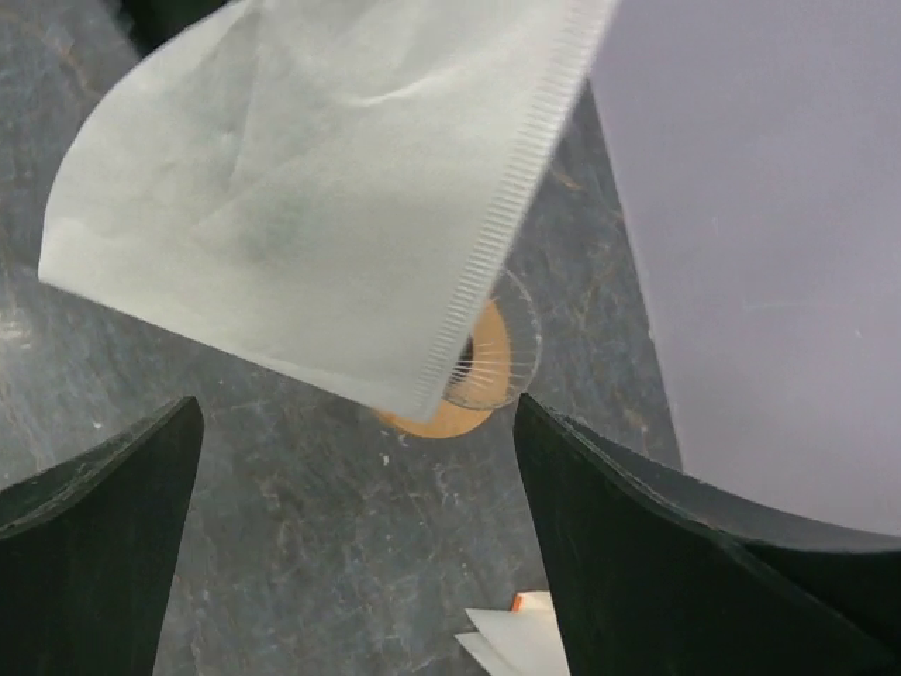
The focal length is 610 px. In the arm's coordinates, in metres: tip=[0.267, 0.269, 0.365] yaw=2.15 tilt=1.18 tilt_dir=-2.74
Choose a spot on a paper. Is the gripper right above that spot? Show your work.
Paper: at (303, 168)
Going straight down, the gripper lands at: (177, 474)
Gap right in the picture ≈ -0.023 m (measured parallel to the ground, though from here the point appears right of the landing spot)
Gap up in the picture ≈ 0.049 m
Picture right, in the arm's axes = (cos(yaw), sin(yaw)) = (cos(2.15), sin(2.15)) = (-0.547, 0.837)
Picture up, in the arm's axes = (-sin(yaw), cos(yaw)) = (-0.837, -0.547)
Move = gap right × picture right + gap up × picture up = -0.023 × (-0.547, 0.837) + 0.049 × (-0.837, -0.547) = (-0.028, -0.046) m
New position = tip + move = (0.267, 0.269) + (-0.028, -0.046) = (0.239, 0.223) m
Length of the move = √((-0.028)² + (-0.046)²) = 0.054 m
Lined up (within 0.02 m)? 0.054 ≥ 0.02, so no
